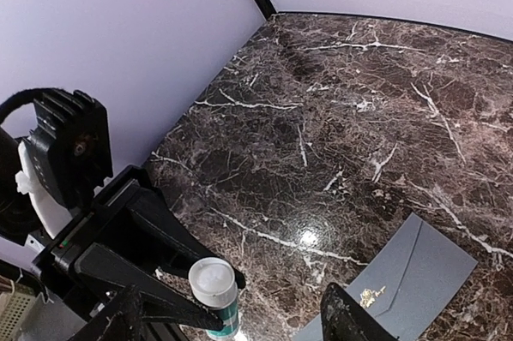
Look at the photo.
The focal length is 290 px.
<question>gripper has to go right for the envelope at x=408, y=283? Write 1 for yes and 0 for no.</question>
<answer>1</answer>
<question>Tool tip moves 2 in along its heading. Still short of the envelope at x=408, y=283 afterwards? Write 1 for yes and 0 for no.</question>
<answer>1</answer>
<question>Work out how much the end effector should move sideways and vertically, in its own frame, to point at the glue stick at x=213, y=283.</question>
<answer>0.3 in left, 0.9 in down</answer>
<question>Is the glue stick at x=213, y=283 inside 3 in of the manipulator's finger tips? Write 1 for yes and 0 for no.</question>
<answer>1</answer>
